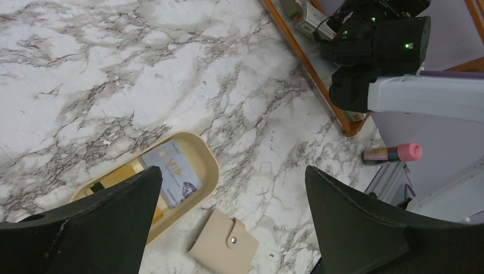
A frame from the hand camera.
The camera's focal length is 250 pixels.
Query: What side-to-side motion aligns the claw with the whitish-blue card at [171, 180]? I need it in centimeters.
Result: Left 9.7 centimeters.
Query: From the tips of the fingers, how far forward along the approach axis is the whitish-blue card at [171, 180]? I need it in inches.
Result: 4.1 inches.
